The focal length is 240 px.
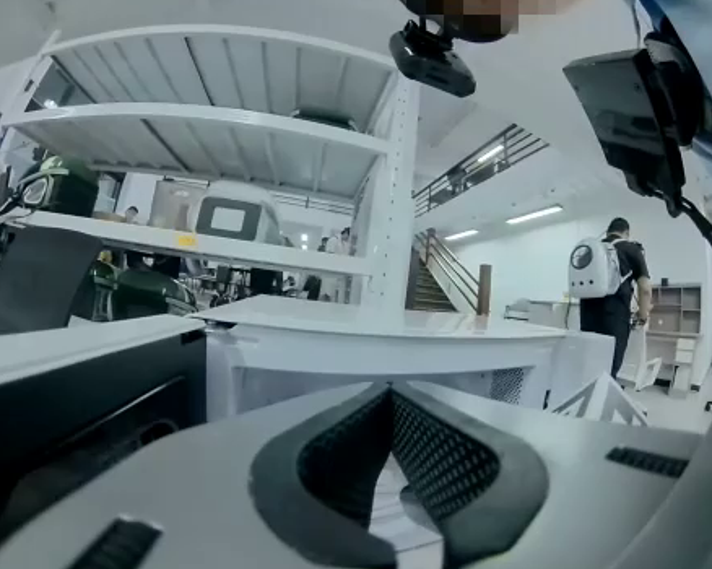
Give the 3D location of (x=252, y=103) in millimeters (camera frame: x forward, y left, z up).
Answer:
(1116, 600, 983)

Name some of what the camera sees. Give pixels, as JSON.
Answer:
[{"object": "backpack", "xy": [607, 270]}]

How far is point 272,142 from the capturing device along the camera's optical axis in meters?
0.831

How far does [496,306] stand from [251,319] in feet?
17.205

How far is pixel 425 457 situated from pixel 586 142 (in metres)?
3.401

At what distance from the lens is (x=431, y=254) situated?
17.259 ft

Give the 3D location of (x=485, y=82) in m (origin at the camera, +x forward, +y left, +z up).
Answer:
(1.438, -1.016, 1.653)

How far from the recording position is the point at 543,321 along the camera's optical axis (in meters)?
3.278

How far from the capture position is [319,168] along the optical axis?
1.012 metres

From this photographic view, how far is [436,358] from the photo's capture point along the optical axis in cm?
19.2

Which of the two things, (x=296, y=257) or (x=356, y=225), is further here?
(x=356, y=225)

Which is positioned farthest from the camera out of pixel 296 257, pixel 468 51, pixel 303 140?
pixel 468 51

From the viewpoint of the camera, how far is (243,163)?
3.383ft

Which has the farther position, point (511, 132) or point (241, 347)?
point (511, 132)

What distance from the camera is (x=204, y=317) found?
149 mm

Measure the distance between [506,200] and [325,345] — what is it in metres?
4.873

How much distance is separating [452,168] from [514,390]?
5887mm

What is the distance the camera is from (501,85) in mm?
1455
